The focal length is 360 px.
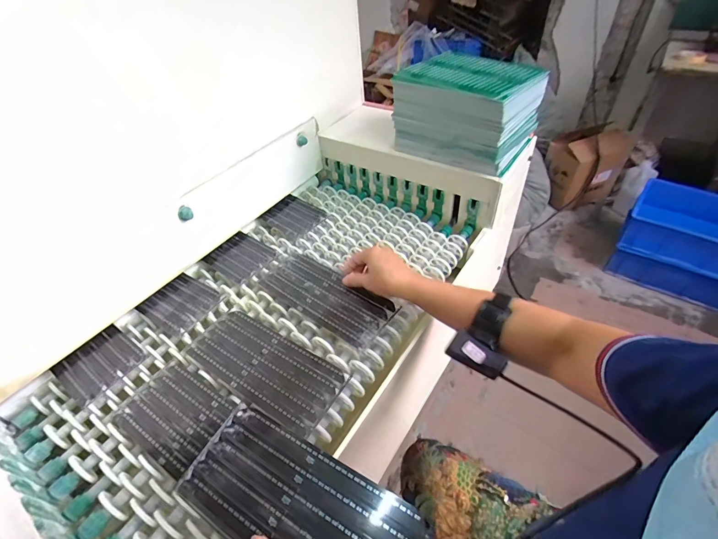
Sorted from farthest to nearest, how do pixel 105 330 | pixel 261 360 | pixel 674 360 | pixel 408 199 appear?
pixel 408 199 > pixel 105 330 > pixel 261 360 > pixel 674 360

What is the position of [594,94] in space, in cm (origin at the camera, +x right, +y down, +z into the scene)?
(119.5, -89.0, 184.3)

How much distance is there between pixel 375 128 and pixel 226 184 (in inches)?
13.71

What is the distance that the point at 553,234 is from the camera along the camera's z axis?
1.98m

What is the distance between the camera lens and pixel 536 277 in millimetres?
1796

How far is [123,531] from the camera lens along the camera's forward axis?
0.40 meters

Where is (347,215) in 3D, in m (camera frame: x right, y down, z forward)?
(-0.024, -0.113, 0.757)

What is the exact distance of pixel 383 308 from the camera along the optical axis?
21.70 inches

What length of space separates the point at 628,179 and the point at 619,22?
2.936 ft

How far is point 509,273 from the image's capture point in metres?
1.83

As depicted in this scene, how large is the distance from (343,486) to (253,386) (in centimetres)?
19.0

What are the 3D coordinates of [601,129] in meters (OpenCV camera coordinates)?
(1.153, -0.668, 1.724)

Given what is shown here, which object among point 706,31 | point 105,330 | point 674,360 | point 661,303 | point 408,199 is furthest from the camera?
point 661,303

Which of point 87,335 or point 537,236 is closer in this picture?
point 87,335

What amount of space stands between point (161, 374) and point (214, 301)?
13.9cm

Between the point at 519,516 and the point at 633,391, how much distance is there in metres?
0.34

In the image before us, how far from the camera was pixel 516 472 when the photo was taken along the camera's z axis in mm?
1253

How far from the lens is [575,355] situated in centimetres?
41.2

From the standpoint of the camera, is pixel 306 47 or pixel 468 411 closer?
pixel 306 47

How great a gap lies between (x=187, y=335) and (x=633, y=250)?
1764mm

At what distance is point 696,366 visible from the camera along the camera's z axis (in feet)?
0.86

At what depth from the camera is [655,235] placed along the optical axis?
1.41 m

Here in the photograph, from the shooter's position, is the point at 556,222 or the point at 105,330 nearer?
the point at 105,330
